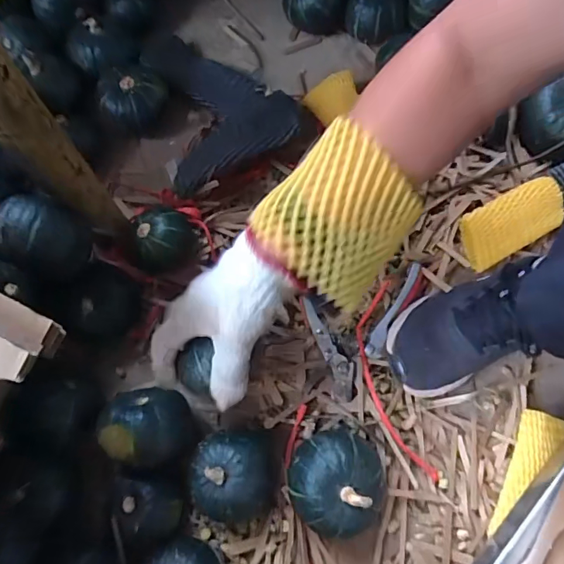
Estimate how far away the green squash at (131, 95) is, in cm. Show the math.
Opposite edges: (95, 96), (168, 96)
True size ≈ 9.3 cm
Size in pixels = 168 - 95 = 73 px
Focal length ≈ 450 px
Depth = focal length · true size / size in pixels = 450 · 9.3 / 73 = 57.3 cm
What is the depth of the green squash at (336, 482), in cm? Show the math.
Opposite edges: (339, 426), (339, 538)
True size ≈ 10.5 cm
Size in pixels = 538 - 426 = 112 px
Depth = focal length · true size / size in pixels = 450 · 10.5 / 112 = 42.2 cm
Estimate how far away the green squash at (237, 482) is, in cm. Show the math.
Opposite edges: (232, 430), (232, 523)
True size ≈ 9.0 cm
Size in pixels = 523 - 430 = 93 px
Depth = focal length · true size / size in pixels = 450 · 9.0 / 93 = 43.5 cm
